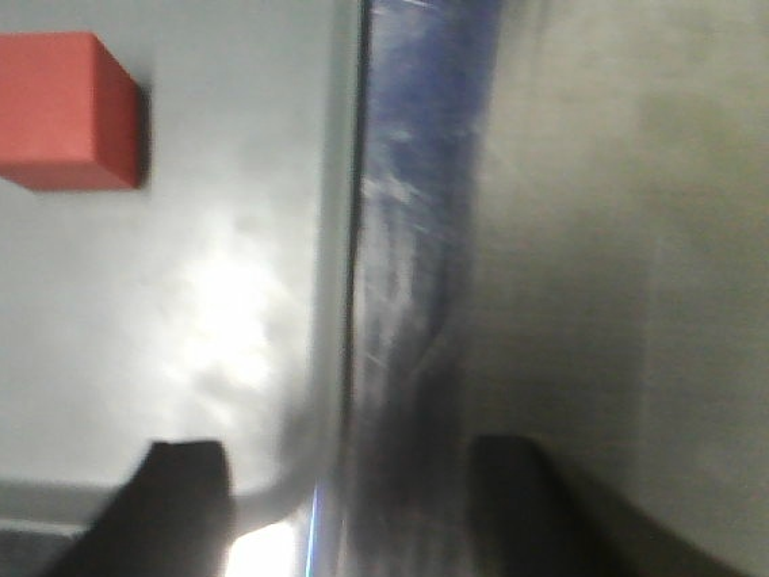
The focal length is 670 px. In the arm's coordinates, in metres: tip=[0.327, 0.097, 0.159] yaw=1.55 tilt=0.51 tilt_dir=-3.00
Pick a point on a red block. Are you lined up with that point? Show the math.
Red block: at (52, 98)
Where the gripper would land: (358, 436)
Gap right in the picture ≈ -0.085 m
Gap up in the picture ≈ 0.094 m
Picture right, in the arm's axes = (cos(yaw), sin(yaw)) = (cos(1.55), sin(1.55)) = (0.021, 1.000)
Picture up, in the arm's axes = (-sin(yaw), cos(yaw)) = (-1.000, 0.021)
Move = gap right × picture right + gap up × picture up = -0.085 × (0.021, 1.000) + 0.094 × (-1.000, 0.021) = (-0.096, -0.083) m
Goal = tip + move = (0.327, 0.097) + (-0.096, -0.083) = (0.231, 0.014) m
Distance to move = √((-0.096)² + (-0.083)²) = 0.127 m
Lined up (within 0.02 m)? 0.127 ≥ 0.02, so no
